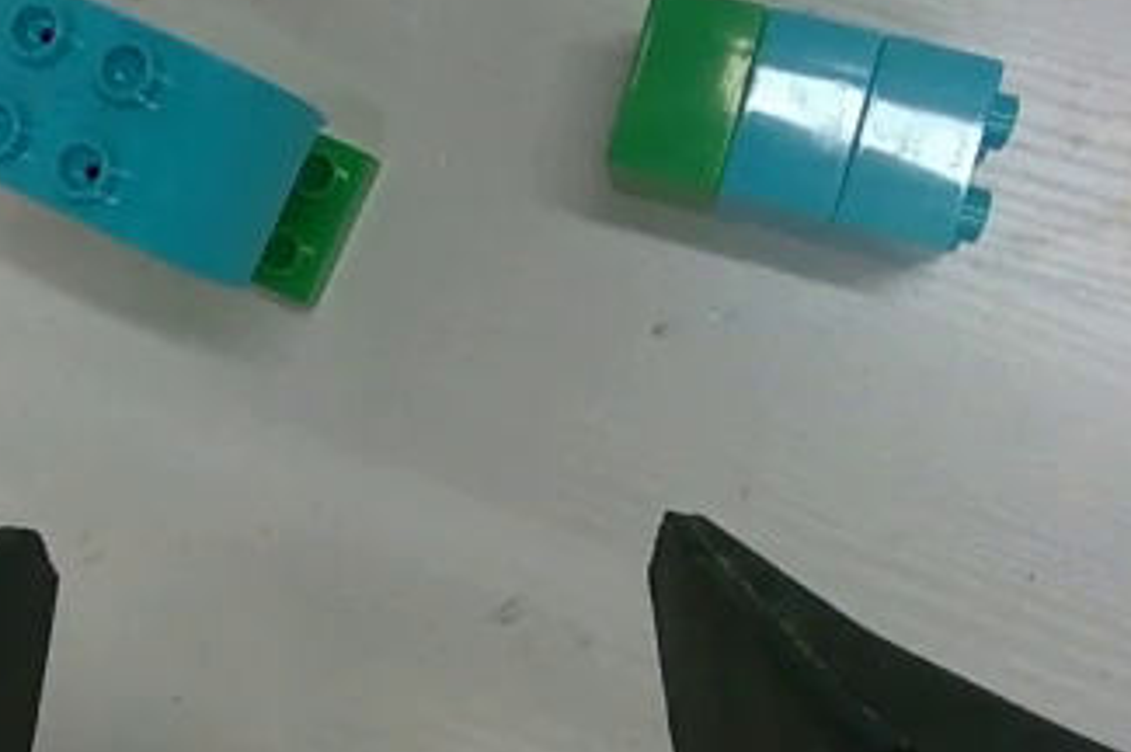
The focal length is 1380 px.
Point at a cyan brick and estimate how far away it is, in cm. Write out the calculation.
Position in the image: (60, 99)
Edges: (71, 218), (158, 28)
Size in the image = sqrt((158 - 71)^2 + (218 - 28)^2) = 209 px
Real size: about 3.1 cm
Distance from the camera = focal length * real size / size in the image = 1380 * 3.1 / 209 = 20.5 cm
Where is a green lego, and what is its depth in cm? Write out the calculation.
Position in the image: (301, 255)
Edges: (282, 299), (350, 146)
Size in the image = sqrt((350 - 282)^2 + (299 - 146)^2) = 167 px
Real size: about 3.2 cm
Distance from the camera = focal length * real size / size in the image = 1380 * 3.2 / 167 = 26.4 cm
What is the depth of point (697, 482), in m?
0.256
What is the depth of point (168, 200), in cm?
20.8
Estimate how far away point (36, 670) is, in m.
0.141
